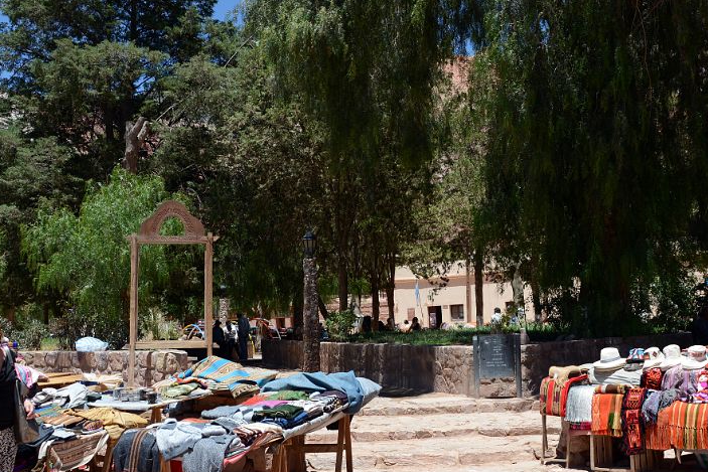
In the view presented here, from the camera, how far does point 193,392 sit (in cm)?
971

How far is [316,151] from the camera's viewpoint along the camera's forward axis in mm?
22592

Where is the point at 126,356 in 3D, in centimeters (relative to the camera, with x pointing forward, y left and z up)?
(1827, 446, -237)

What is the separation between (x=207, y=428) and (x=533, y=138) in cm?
926

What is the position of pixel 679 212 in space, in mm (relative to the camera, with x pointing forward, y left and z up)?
(15644, -5772, 405)

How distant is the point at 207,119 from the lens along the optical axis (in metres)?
29.0

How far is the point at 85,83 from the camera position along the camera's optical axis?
2972cm

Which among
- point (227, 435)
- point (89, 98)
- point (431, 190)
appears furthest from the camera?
point (89, 98)

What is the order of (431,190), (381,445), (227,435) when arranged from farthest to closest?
1. (431,190)
2. (381,445)
3. (227,435)

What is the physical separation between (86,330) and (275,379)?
47.8 ft

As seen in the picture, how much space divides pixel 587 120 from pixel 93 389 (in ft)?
30.6

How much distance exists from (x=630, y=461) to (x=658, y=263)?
22.4 feet

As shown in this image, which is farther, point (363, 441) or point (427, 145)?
point (427, 145)

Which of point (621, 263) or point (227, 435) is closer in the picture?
point (227, 435)

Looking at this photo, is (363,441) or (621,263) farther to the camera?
(621,263)

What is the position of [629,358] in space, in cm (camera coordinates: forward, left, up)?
(1003, -311, -138)

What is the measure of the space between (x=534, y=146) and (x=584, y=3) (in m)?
2.54

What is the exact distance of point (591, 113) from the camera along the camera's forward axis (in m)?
15.2

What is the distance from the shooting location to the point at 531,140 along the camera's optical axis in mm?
14975

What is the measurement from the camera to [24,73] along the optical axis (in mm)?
33781

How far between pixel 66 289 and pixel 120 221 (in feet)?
16.0

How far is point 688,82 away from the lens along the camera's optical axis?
15.3 m

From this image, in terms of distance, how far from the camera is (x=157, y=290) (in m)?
25.8
